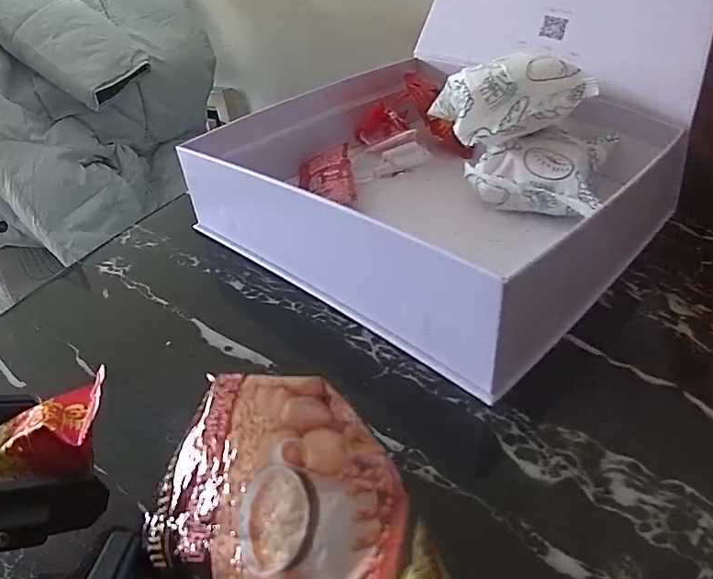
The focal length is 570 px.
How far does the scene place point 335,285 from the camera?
0.27 m

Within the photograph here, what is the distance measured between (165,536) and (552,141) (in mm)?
297

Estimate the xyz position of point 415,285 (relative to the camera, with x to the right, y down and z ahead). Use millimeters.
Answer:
(23, -2, 223)

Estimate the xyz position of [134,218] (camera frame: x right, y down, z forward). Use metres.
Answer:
(-0.327, -0.115, 0.800)

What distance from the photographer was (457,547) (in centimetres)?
17.2

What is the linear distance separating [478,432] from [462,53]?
0.31 metres

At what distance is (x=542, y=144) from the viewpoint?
12.12 inches

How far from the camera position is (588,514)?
6.97 inches

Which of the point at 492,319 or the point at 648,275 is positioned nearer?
the point at 492,319

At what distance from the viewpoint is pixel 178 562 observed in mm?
87

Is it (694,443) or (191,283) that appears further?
(191,283)

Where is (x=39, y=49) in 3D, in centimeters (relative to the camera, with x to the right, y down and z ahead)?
(-43.0, -37.3, 67.3)

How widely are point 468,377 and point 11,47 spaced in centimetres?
81.2

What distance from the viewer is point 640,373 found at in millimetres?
227

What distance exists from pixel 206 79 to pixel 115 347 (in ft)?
2.41

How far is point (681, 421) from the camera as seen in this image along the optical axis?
204mm

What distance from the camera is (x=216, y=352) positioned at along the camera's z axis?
259 mm

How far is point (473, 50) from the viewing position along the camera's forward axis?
0.40 m

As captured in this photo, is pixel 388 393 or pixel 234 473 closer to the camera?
pixel 234 473

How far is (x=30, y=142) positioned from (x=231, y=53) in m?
0.38

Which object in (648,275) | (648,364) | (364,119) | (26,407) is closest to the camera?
(26,407)

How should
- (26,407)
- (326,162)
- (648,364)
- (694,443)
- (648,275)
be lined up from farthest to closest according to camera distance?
(326,162) → (648,275) → (648,364) → (694,443) → (26,407)

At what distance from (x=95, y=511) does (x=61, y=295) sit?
0.21 meters
